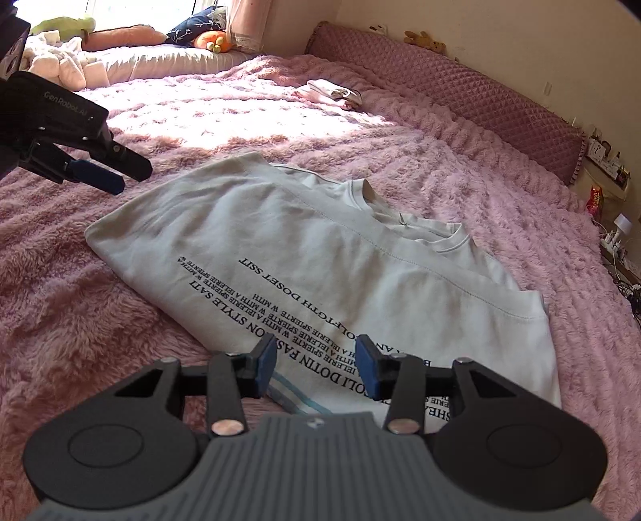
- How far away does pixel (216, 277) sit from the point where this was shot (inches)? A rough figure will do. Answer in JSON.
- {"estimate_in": 9}
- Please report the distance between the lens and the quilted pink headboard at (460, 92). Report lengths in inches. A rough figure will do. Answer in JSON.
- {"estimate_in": 58}
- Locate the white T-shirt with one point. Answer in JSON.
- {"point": [320, 256]}
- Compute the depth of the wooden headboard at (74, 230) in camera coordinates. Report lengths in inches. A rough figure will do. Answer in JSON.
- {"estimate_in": null}
